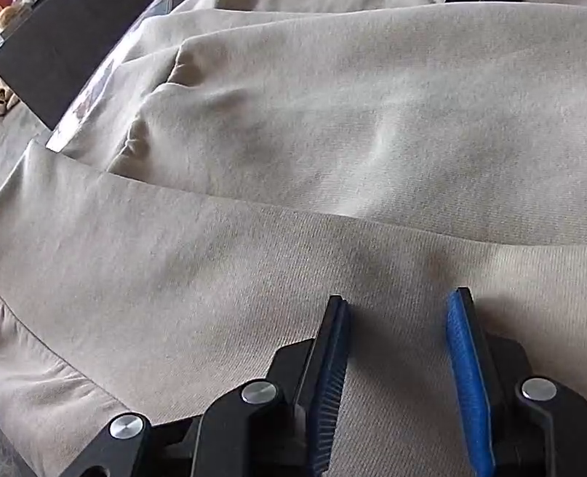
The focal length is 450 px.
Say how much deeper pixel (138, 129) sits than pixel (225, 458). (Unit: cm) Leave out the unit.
16

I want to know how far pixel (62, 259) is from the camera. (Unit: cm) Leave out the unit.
20

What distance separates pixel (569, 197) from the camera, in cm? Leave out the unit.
12

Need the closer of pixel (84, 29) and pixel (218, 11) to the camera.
pixel (218, 11)

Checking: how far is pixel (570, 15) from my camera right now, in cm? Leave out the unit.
16

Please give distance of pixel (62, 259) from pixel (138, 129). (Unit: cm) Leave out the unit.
8

